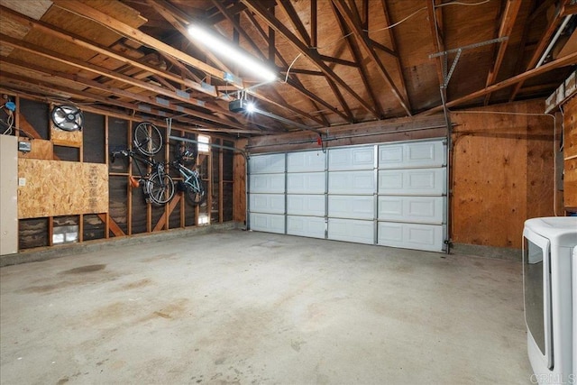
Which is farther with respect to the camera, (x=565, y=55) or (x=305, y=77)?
(x=305, y=77)

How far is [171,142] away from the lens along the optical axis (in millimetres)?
6762

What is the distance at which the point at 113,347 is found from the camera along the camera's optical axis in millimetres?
2004

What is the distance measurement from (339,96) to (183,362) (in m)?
4.82

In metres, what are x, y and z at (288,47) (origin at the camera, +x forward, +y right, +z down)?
(3.88, -0.01, -2.30)

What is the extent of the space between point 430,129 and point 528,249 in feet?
14.4

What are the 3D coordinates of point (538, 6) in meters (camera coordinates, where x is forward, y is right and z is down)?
(2.78, 2.84, -2.11)

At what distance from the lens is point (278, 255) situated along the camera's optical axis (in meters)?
4.92

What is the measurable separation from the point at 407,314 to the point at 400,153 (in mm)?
3977

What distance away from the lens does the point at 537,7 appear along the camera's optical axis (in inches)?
110

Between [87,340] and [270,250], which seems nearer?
[87,340]

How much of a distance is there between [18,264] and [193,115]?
438 centimetres

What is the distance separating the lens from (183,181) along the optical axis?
6.85 m

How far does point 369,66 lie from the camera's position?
13.7ft

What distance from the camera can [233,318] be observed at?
2463 mm

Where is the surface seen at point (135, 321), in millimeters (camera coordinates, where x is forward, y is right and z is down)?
(2406, -1501, 1266)

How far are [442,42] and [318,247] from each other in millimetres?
4279

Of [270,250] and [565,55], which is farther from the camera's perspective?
[270,250]

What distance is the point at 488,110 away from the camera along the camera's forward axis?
4879 millimetres

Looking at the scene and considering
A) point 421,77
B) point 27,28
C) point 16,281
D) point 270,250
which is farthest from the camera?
point 270,250

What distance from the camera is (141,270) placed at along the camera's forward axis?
3967mm

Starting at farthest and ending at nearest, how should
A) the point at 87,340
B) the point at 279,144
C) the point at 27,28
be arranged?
the point at 279,144, the point at 27,28, the point at 87,340

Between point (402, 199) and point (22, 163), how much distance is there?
297 inches
